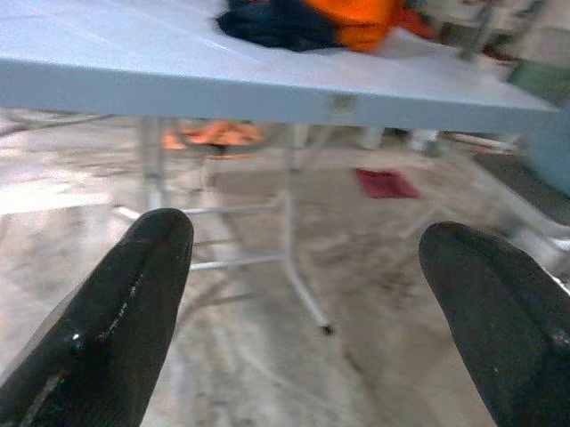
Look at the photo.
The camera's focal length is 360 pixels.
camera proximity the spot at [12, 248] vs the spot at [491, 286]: the spot at [491, 286]
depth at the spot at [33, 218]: 107.6 cm
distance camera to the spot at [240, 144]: 87.2 cm
